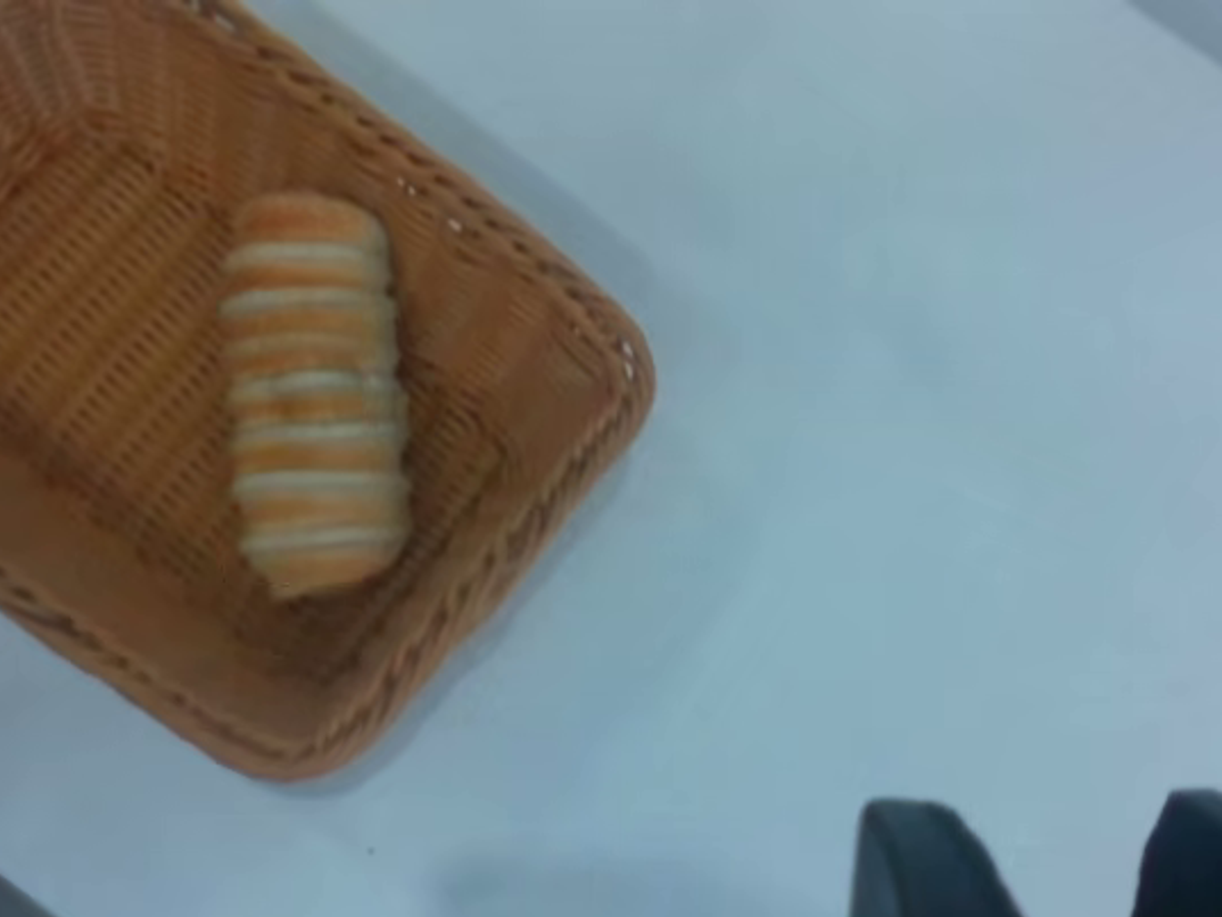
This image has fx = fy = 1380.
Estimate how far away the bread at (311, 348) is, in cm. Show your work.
Actual size ≈ 13.9 cm
Opposite edges: (299, 195), (331, 589)
Apparent size = √((331 − 299)² + (589 − 195)²) = 395 px
Distance = focal length × actual size / apparent size = 1380 × 13.9 / 395 = 48.6 cm
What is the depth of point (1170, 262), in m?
0.57
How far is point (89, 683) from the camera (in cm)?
52.0
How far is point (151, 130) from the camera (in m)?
0.54
